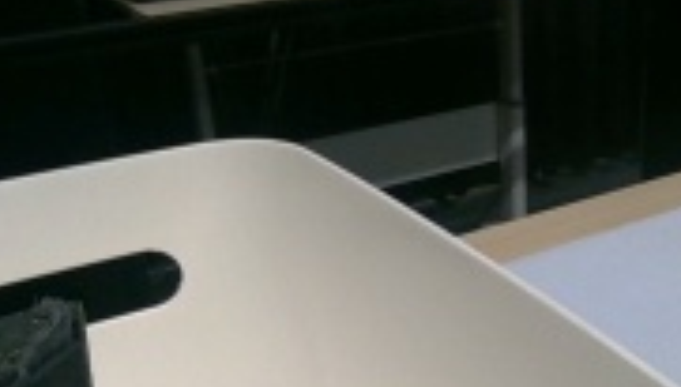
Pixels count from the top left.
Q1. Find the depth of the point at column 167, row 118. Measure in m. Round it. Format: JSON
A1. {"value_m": 1.78}

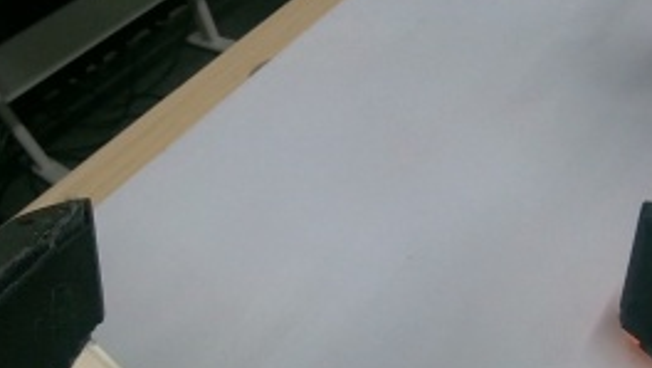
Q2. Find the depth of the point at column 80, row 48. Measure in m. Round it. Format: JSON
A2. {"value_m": 1.89}

